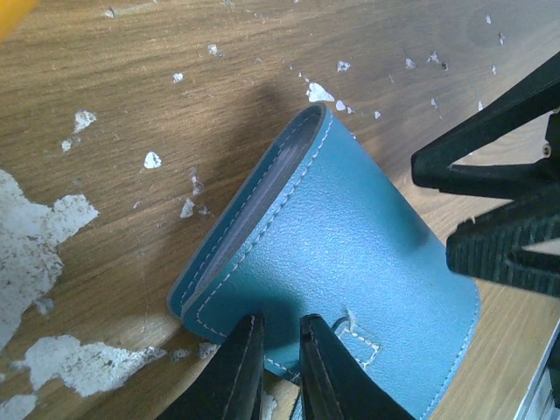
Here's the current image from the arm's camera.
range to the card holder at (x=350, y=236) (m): 0.100
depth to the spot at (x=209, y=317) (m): 0.090
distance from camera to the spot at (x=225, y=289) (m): 0.088
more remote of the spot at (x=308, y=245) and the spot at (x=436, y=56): spot at (x=436, y=56)
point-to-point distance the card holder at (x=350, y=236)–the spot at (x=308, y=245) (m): 0.014
